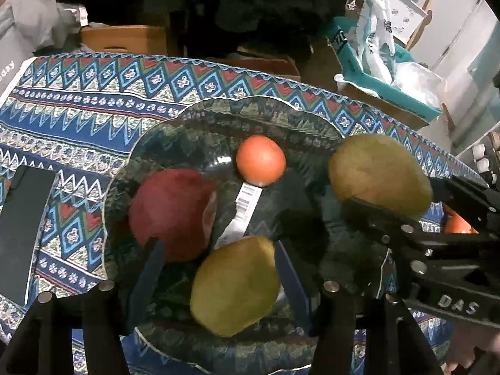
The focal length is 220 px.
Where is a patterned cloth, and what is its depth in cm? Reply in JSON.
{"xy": [74, 115], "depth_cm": 23.5}
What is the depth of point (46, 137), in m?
0.22
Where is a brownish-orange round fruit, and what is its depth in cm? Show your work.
Pixel: (260, 160)
Edges: (244, 141), (275, 180)
Size in pixels = √((275 − 244)² + (180 − 141)²) = 50 px
Real size ≈ 4.6 cm
Depth = focal length × real size ÷ size in pixels = 220 × 4.6 ÷ 50 = 20.2 cm
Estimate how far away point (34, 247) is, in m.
0.17
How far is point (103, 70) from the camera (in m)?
0.25
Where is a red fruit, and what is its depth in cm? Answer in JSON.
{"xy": [173, 206], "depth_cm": 15.0}
